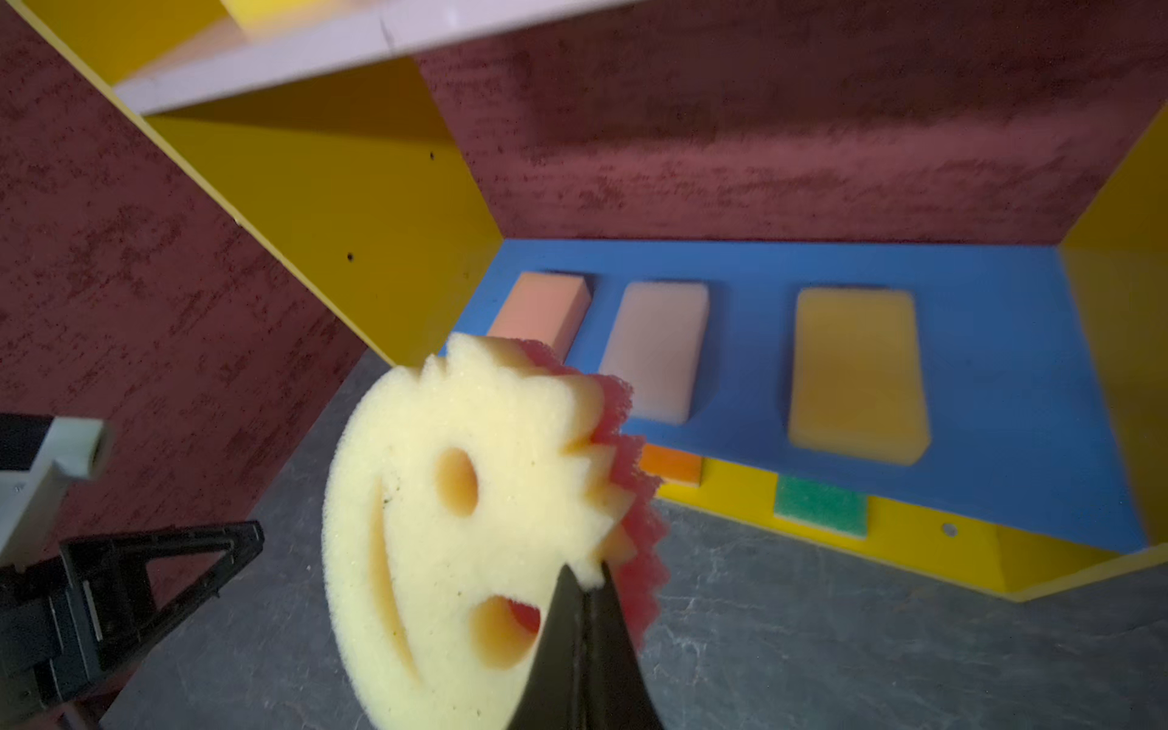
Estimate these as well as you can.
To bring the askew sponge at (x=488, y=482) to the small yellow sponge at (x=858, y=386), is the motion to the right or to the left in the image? right
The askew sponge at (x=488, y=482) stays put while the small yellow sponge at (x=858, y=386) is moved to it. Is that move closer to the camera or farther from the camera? closer
